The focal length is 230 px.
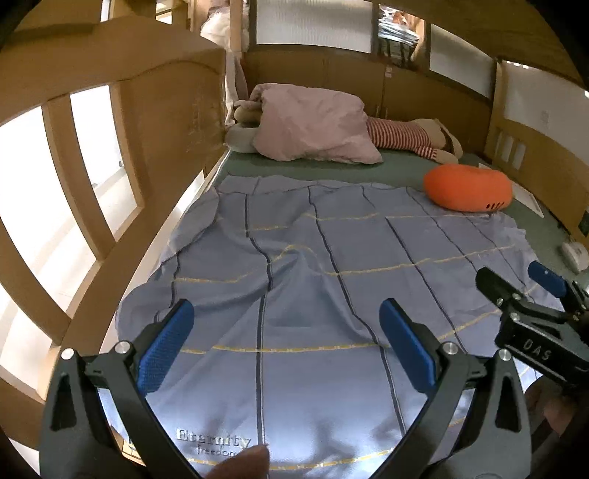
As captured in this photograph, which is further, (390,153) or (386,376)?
(390,153)

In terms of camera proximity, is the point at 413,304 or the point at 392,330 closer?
the point at 392,330

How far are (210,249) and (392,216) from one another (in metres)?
0.41

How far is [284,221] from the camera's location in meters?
0.47

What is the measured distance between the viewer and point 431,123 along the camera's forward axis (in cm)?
92.4

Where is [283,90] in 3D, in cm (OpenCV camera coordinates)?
(-0.6, -60.0, 78.2)

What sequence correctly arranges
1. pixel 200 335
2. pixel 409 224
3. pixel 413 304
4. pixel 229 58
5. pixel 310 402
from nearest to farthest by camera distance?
pixel 310 402 → pixel 200 335 → pixel 413 304 → pixel 409 224 → pixel 229 58

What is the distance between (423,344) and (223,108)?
966 mm

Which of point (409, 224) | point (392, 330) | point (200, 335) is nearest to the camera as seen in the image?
point (392, 330)

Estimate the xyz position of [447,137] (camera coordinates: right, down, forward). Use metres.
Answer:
(0.863, -0.538, 0.892)

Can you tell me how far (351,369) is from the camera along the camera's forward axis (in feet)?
0.78

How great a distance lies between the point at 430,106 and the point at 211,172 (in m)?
1.42

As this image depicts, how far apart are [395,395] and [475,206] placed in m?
0.61

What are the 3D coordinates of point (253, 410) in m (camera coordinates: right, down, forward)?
(-0.035, 0.192, 0.198)

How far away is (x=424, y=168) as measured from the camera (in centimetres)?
80.6

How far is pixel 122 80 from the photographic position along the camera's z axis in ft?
0.69

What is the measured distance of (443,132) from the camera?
0.90 metres

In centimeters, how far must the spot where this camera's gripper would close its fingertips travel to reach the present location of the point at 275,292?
17.9

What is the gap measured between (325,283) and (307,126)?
64.0 centimetres

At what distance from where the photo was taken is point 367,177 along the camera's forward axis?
0.68 m

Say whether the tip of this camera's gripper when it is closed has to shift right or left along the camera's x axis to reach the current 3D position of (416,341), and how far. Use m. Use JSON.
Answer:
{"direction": "right", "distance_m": 0.051}

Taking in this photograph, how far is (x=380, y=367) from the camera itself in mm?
237

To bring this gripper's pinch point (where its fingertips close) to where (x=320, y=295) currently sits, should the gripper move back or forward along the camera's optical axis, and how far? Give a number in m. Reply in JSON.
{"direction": "forward", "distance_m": 0.159}

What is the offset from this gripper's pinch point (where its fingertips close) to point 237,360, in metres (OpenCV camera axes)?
(-0.058, 0.116, 0.116)

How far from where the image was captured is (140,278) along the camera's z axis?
329mm

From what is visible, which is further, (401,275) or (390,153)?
(390,153)

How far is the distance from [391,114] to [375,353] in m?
1.39
